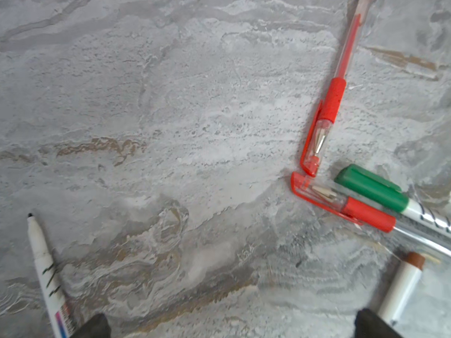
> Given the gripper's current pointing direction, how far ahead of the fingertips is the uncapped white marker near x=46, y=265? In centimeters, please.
6.8 centimeters
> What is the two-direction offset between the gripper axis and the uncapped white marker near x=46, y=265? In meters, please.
0.124 meters to the left; 0.035 meters down
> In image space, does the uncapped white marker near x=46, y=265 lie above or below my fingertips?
above
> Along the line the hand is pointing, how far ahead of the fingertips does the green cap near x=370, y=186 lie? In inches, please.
2.9 inches
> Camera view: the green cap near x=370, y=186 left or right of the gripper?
right
